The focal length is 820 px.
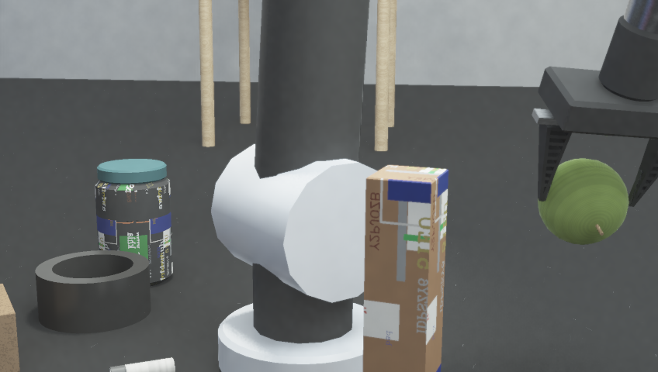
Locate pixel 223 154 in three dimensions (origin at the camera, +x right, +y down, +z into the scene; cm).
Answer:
(-21.9, -6.5, 168.8)

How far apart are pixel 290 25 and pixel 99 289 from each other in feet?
1.030

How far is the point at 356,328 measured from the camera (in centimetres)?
67.4

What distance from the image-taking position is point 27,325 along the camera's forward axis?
2.513ft

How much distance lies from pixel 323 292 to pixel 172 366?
14.5 centimetres

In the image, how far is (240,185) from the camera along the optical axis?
2.131 ft

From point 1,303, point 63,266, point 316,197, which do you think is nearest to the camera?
point 316,197

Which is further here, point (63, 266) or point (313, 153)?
point (63, 266)

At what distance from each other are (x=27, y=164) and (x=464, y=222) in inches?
34.49

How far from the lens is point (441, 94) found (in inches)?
116.07

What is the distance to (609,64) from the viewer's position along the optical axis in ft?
1.796

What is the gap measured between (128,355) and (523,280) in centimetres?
44.0

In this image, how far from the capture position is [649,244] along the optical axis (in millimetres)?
1052

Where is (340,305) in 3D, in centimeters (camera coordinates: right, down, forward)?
(0.9, 9.5, 64.9)

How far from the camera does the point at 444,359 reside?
699 millimetres

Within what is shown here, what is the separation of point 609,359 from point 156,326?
1.341ft

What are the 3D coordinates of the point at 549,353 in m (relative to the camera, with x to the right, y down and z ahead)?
(0.193, 0.146, 0.713)

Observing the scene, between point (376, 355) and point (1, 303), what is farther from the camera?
point (1, 303)

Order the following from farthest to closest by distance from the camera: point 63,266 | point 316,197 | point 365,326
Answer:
point 63,266, point 316,197, point 365,326

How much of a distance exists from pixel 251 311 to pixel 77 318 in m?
0.167

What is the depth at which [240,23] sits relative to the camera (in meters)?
2.102

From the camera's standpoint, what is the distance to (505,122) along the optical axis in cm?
222.5

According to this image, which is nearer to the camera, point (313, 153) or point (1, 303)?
point (313, 153)
